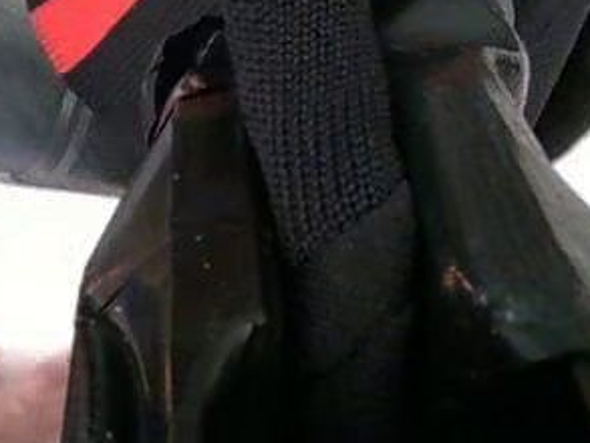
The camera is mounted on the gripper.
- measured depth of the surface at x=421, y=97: 6.6 centimeters
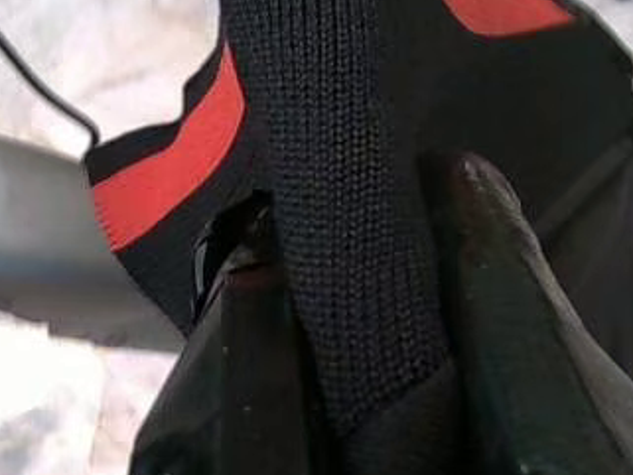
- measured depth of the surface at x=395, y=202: 6.8 centimeters
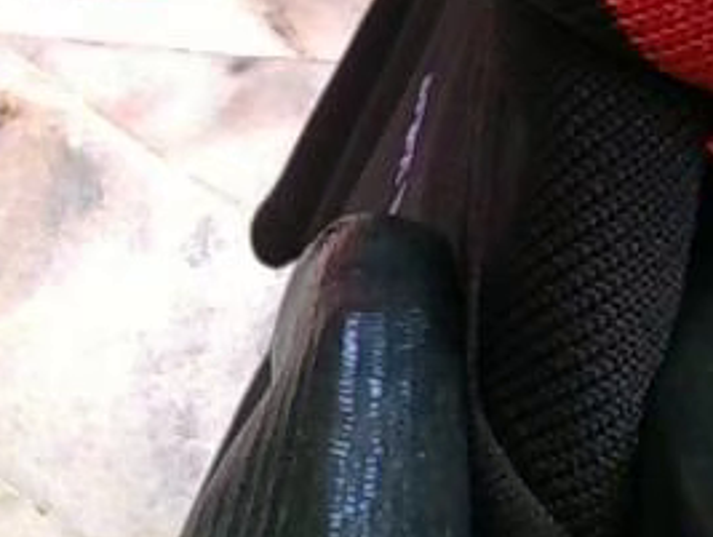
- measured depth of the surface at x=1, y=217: 94.2 centimeters
